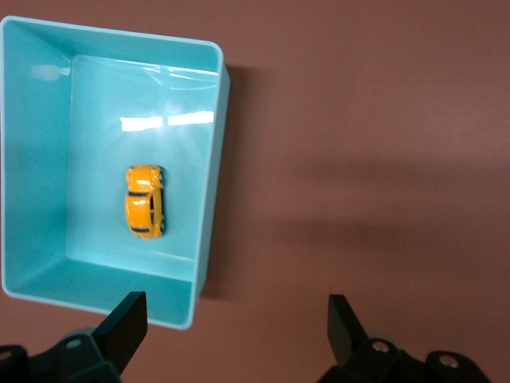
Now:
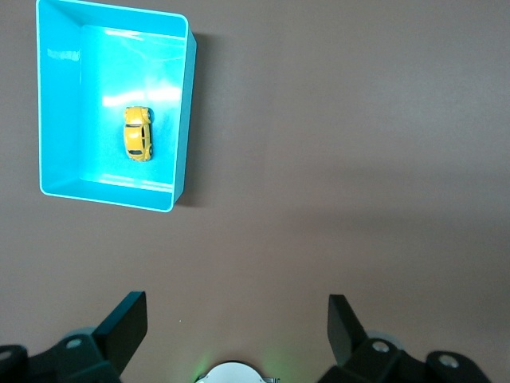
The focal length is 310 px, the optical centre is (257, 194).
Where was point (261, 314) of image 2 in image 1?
out of view
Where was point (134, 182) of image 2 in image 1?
[140, 264]
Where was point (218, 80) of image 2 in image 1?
[260, 131]
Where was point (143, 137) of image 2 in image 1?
[151, 210]
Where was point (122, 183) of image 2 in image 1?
[123, 265]
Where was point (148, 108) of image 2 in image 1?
[160, 168]
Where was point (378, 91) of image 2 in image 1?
[494, 149]
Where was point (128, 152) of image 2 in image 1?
[131, 229]
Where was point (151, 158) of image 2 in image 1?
[162, 235]
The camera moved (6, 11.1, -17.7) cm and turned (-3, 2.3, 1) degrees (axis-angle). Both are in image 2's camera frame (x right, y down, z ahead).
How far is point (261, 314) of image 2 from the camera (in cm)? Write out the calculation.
Match in image 1: out of view, so can't triangulate
Depth ≈ 69.6 cm
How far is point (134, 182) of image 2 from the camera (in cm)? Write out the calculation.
Match in image 1: (140, 264)
Lens distortion: small
With the camera's turn undone = (140, 264) rotated by (3, -2.3, -1) degrees = (128, 250)
Parallax in y = 250 - 182 = 68 px
Pixels from centre = 250 - 194 = 56 px
Depth = (focal length * move down - pixels from centre * move ahead) / parallax = (310 * 11.1 - 56 * (-17.7)) / 68 = (3441 - (-991.2)) / 68 = 4432.2 / 68 = 65.2 cm
